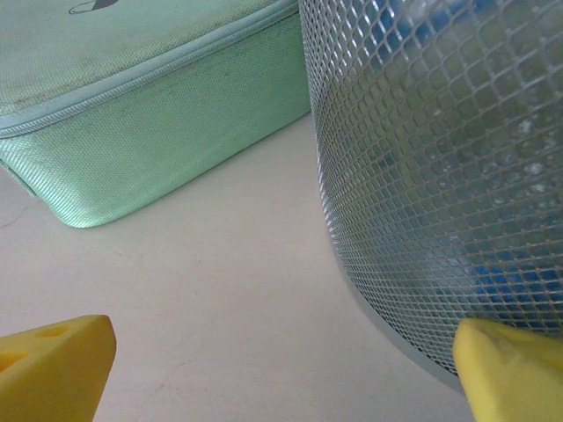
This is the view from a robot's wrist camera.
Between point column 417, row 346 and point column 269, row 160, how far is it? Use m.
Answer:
0.149 m
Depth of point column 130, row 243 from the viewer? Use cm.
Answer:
21.1 cm
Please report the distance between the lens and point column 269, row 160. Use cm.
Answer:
24.1 cm
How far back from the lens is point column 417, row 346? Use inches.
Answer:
5.6 in
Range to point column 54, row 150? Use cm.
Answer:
17.3 cm
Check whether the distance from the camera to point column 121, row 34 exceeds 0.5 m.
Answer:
nope
